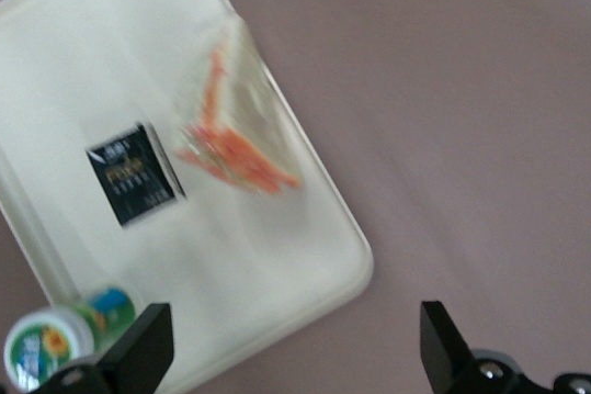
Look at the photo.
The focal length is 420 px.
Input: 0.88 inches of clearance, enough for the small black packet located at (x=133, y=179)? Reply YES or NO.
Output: NO
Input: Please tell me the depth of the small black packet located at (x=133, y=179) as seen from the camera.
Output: About 34.7 centimetres from the camera.
